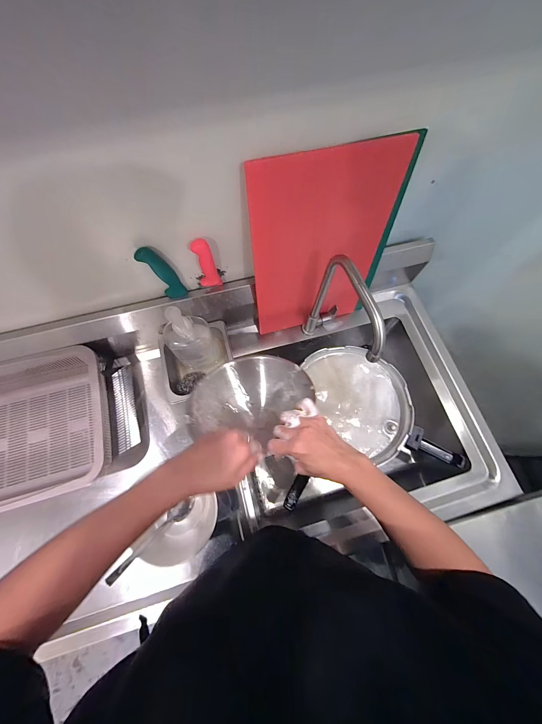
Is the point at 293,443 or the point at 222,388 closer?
the point at 293,443

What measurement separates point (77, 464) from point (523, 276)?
5.071 ft

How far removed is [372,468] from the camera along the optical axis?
36.6cm

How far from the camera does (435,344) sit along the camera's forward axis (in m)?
0.699

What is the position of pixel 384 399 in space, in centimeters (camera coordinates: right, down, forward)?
(29.8, 9.7, 69.5)

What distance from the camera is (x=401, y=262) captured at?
2.411ft

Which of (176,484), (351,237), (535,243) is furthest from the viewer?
(535,243)

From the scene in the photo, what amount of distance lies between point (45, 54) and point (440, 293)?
153.9cm

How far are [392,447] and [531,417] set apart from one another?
34.05 inches

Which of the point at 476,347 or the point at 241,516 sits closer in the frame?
the point at 241,516

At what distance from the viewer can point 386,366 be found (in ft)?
2.318

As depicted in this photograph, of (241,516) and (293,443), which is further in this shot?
(241,516)

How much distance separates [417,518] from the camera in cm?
33.5

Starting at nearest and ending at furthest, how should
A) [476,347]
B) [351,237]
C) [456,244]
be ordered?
[351,237]
[456,244]
[476,347]

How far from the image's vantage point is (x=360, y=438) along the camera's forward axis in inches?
26.34

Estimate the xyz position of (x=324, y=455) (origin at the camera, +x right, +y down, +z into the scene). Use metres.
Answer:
(0.072, 0.126, 0.359)

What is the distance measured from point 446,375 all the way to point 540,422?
734 mm

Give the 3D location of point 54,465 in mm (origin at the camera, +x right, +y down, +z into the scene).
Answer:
(-474, 226, 582)

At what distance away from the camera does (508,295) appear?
3.523 ft

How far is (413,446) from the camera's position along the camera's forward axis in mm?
623

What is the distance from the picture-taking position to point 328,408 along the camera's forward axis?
703 mm

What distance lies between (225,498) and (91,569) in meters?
0.320

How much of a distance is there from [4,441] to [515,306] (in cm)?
168.1
